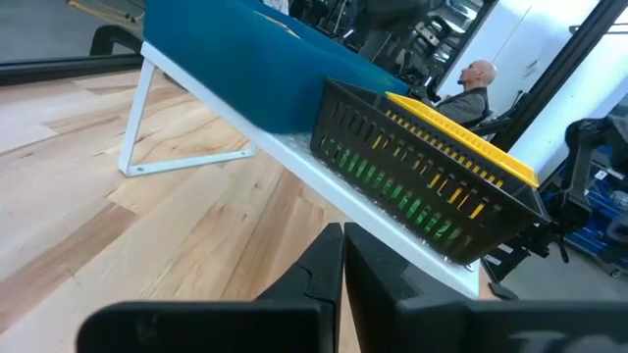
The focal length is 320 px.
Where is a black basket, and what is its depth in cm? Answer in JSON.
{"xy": [463, 214], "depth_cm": 17.8}
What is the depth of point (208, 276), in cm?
27.6
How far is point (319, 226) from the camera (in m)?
0.426
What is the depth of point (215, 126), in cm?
52.7
